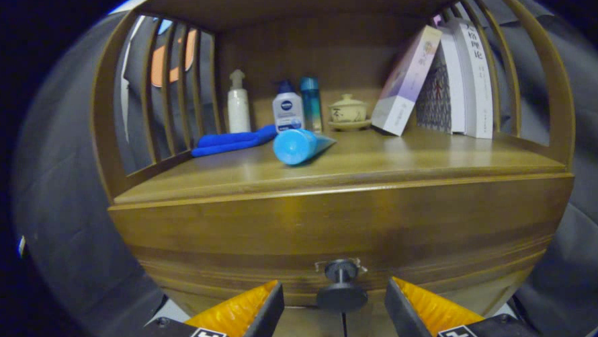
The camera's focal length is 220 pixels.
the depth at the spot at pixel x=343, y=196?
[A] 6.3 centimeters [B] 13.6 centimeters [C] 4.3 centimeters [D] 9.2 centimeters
[B] 13.6 centimeters

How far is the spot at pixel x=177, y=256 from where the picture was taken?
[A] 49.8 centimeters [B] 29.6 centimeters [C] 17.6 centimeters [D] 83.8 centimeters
[C] 17.6 centimeters

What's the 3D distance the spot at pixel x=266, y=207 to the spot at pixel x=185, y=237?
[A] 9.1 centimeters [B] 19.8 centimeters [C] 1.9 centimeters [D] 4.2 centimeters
[A] 9.1 centimeters

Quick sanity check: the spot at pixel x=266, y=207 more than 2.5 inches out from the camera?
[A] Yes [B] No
[A] Yes

